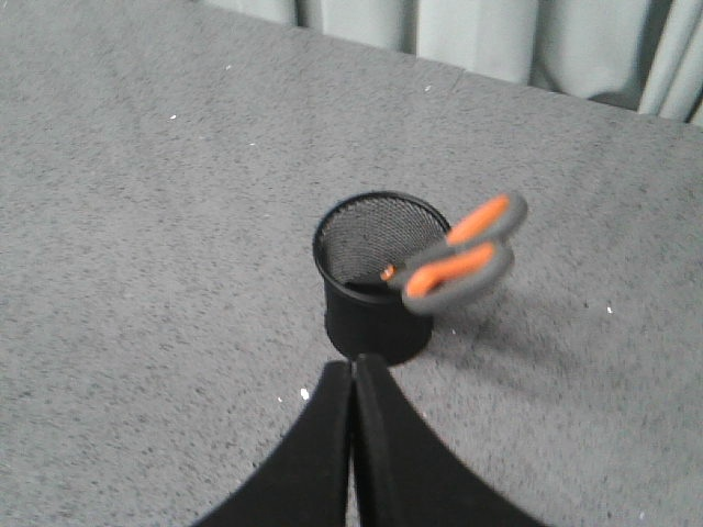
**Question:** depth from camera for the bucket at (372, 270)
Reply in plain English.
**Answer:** Roughly 14.5 inches from the viewpoint.

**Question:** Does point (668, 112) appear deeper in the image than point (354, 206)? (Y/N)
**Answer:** Y

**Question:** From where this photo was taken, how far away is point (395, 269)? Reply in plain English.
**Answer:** Its depth is about 13.3 inches.

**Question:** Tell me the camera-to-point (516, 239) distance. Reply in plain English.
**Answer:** Point (516, 239) sits about 17.8 inches away.

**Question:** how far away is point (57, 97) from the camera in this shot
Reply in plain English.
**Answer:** Depth: 22.6 inches.

